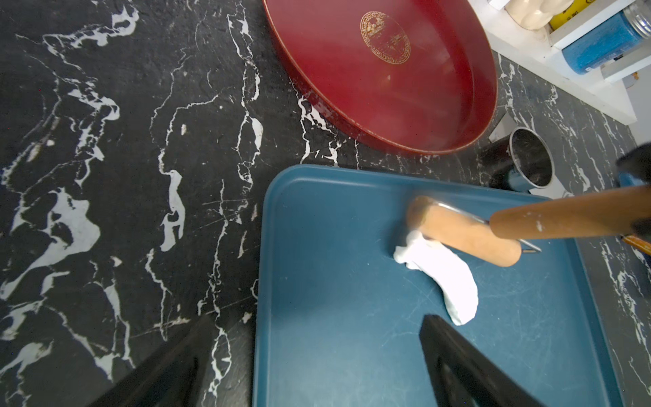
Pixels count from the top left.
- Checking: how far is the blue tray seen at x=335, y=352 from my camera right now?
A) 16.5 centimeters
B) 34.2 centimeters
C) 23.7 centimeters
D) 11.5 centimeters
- A)
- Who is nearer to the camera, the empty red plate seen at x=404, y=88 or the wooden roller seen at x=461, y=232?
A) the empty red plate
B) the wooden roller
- B)
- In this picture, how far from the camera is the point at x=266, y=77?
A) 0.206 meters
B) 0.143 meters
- A)
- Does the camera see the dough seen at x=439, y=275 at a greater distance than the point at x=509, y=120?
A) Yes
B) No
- B)
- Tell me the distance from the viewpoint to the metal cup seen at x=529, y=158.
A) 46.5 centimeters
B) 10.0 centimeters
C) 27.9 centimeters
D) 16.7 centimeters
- C)
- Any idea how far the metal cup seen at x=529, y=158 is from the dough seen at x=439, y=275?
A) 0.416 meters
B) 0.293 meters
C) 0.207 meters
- C)
